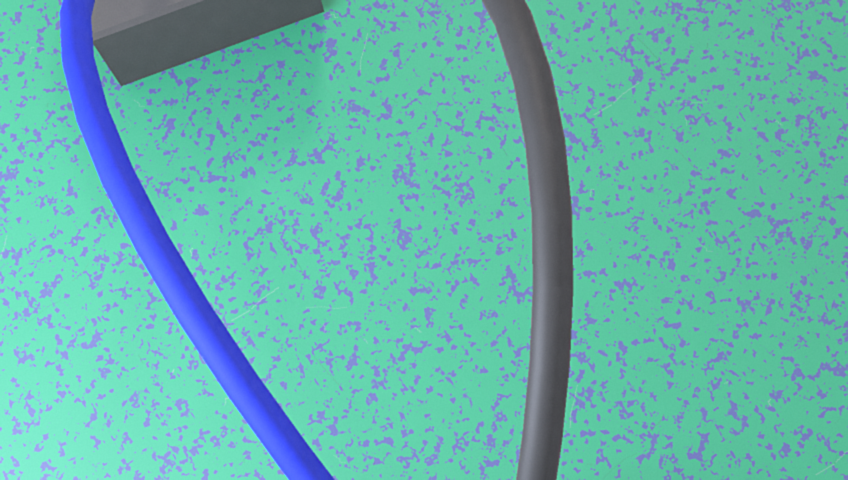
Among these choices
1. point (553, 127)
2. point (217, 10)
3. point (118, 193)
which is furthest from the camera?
point (217, 10)

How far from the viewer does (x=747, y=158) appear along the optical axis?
0.793m

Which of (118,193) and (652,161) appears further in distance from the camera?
(652,161)

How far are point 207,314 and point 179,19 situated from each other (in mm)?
254

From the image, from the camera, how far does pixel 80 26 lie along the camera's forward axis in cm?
59.6

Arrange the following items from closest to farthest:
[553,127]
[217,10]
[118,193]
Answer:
[553,127], [118,193], [217,10]

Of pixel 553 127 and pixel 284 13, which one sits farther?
pixel 284 13

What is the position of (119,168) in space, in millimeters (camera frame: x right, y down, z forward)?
(-83, -20, 549)

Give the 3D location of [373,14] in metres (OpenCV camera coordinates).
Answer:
(-0.020, -0.091, 0.811)

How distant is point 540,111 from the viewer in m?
0.506

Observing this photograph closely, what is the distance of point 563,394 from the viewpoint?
49.9cm

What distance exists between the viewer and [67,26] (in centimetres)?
59.7

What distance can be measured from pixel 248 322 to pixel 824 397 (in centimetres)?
22.5

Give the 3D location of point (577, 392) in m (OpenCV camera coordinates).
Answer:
(0.059, 0.059, 0.777)

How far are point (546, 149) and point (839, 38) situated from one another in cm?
33.4

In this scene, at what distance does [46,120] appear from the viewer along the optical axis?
2.648 ft

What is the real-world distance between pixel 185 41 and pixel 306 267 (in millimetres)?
100

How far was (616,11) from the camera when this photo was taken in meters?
0.808

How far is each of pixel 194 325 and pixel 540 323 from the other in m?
0.095

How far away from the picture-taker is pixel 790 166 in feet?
2.599

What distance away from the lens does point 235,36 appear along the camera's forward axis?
80.0cm

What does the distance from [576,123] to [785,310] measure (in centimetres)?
11.0
